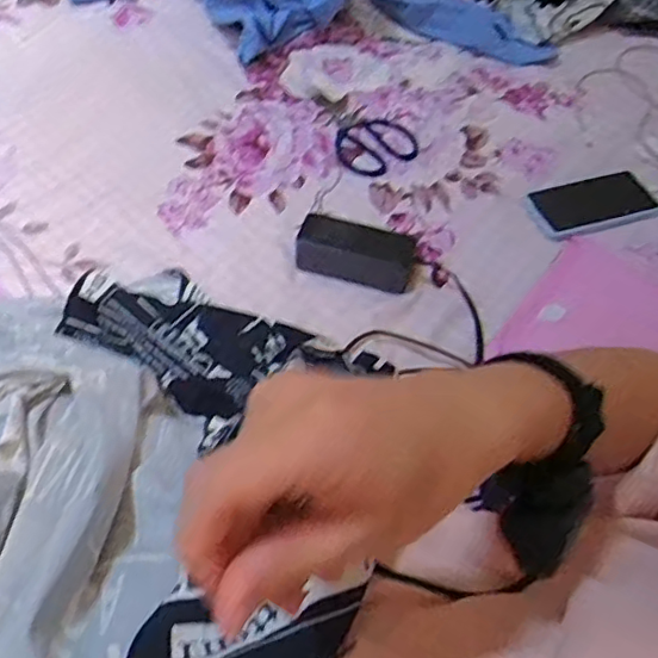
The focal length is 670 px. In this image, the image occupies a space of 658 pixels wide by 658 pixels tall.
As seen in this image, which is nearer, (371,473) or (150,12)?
(371,473)

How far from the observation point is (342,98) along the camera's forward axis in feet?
3.144

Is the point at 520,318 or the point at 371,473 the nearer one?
the point at 371,473

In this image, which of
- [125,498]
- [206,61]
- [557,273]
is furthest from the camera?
[206,61]

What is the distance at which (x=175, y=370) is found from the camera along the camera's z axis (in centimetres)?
63.1

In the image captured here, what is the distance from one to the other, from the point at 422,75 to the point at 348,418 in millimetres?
875

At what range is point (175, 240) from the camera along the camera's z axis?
778 millimetres

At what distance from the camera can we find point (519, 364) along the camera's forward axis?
0.348 m

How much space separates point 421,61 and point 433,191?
10.52 inches

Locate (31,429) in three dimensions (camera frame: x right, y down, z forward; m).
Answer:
(-0.215, 0.073, 0.476)

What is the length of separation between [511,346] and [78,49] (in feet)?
2.428

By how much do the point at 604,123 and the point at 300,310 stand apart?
0.544 m

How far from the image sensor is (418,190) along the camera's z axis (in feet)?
2.813

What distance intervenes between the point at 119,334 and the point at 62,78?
0.486 m

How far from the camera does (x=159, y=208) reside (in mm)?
807

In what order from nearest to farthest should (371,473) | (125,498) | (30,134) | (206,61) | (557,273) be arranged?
1. (371,473)
2. (125,498)
3. (557,273)
4. (30,134)
5. (206,61)

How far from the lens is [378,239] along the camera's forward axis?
2.524ft

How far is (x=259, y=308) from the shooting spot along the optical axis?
0.728 m

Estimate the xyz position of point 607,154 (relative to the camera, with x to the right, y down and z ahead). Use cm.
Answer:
(37.6, -23.7, 92.9)

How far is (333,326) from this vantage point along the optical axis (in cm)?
72.5

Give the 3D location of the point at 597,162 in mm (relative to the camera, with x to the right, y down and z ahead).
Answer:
(360, -223, 920)

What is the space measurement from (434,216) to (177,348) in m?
0.370
